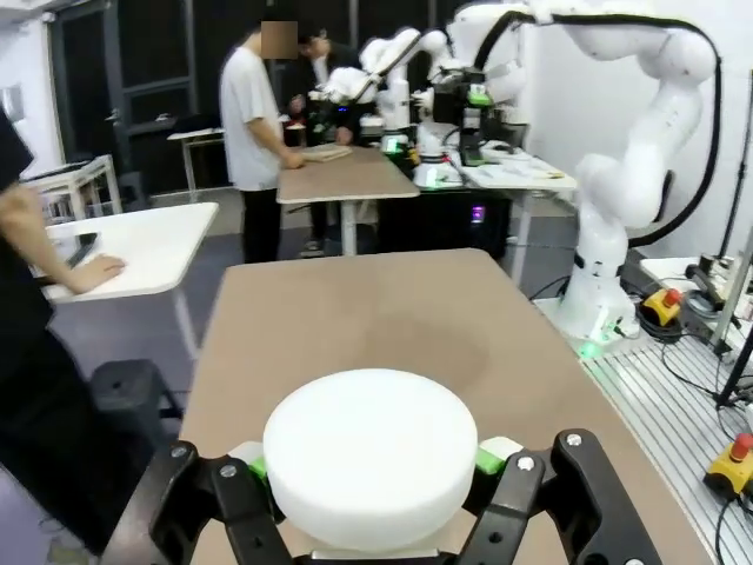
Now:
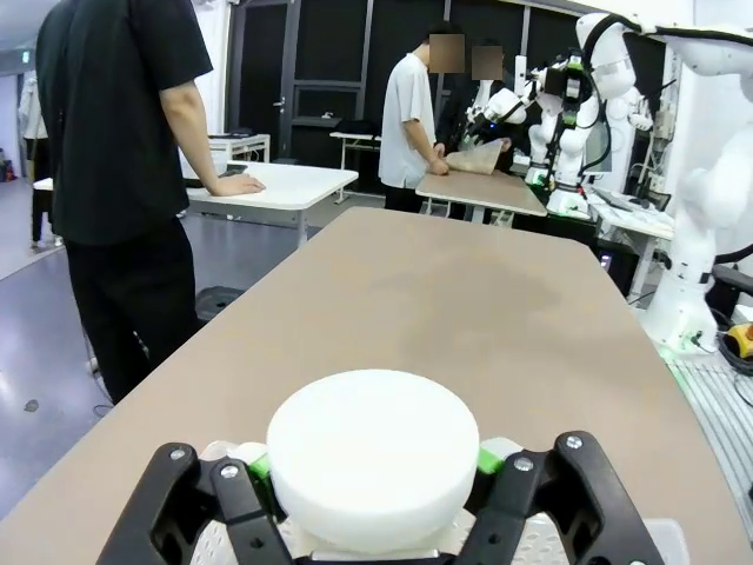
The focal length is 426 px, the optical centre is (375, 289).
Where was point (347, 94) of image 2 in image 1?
[178, 91]
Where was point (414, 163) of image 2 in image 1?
[266, 161]
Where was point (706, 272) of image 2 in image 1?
[621, 265]
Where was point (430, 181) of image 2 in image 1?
[288, 181]
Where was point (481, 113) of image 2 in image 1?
[328, 98]
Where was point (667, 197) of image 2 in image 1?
[523, 126]
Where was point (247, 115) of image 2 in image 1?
[83, 136]
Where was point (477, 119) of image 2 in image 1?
[324, 104]
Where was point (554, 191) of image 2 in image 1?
[420, 165]
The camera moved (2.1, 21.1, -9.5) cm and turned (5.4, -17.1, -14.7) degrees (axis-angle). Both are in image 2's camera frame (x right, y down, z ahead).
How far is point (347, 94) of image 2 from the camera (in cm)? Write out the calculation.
Match in image 1: (178, 91)
Lens distortion: too large to triangulate
Estimated depth: about 488.0 cm
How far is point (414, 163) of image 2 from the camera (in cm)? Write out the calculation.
Match in image 1: (266, 161)
Lens distortion: small
Without the rotation = (266, 161) rotated by (-5.4, 17.1, 14.7) degrees = (424, 199)
Shift in y = 199 - 163 = 36 px
Pixels from centre = 199 - 289 = -90 px
Depth = (focal length * move down - pixels from centre * move ahead) / shift = (426 * 21.1 - (-90) * (-9.5)) / 36 = (8988.6 - 855) / 36 = 8133.6 / 36 = 225.9 cm
